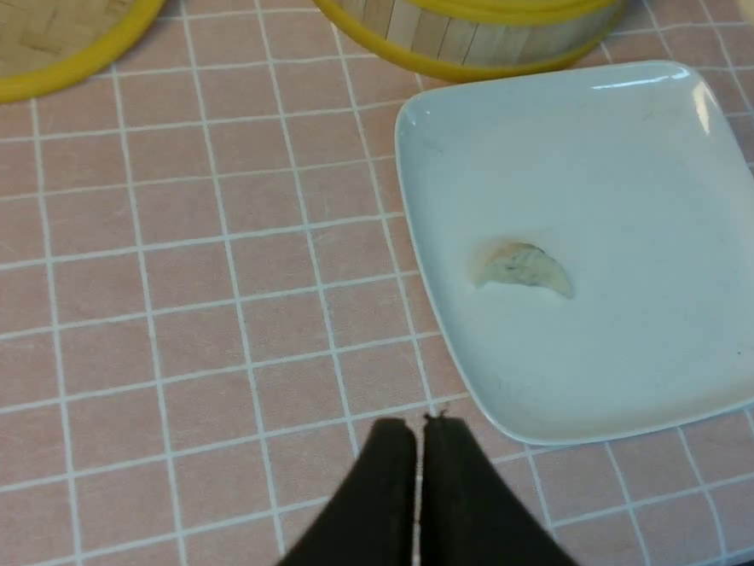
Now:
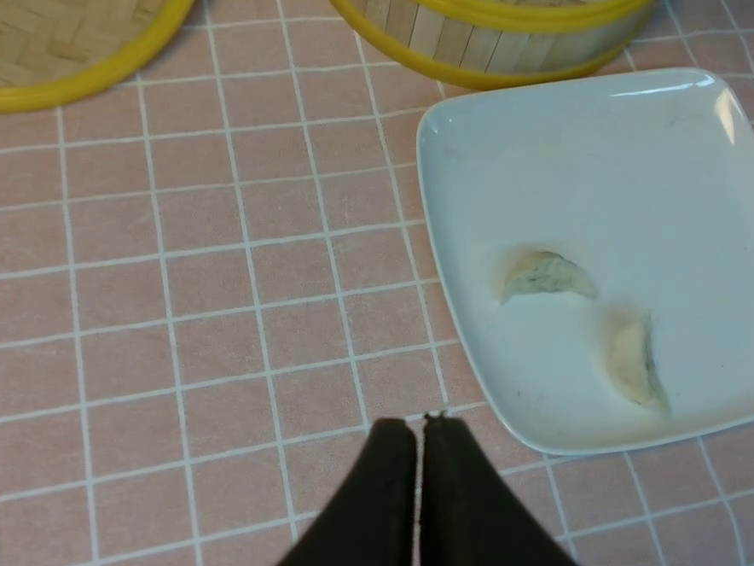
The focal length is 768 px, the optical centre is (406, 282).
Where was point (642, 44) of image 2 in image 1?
[618, 37]
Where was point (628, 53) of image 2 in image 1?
[604, 46]
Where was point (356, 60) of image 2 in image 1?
[334, 52]
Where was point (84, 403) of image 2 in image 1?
[63, 397]
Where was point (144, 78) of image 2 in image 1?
[119, 69]
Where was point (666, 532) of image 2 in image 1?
[648, 521]
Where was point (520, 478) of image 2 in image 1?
[502, 468]
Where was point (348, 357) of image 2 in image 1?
[329, 349]
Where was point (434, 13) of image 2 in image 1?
[411, 5]
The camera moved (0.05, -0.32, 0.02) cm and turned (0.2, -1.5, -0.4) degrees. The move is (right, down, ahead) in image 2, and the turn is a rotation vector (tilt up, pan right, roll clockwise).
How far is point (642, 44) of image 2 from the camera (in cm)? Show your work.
Match in image 1: (618, 37)
Lens distortion: small
Without the rotation = (618, 37) rotated by (-0.2, 1.5, 0.4) degrees = (641, 40)
Shift in y = 40 − 44 = -4 px, too small to triangulate
Depth ≈ 54.8 cm
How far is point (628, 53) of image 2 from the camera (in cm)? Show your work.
Match in image 1: (604, 46)
Lens distortion: small
Without the rotation = (604, 46) rotated by (-0.2, 1.5, 0.4) degrees = (627, 49)
Shift in y = 49 − 53 = -4 px, too small to triangulate
Depth ≈ 54.2 cm
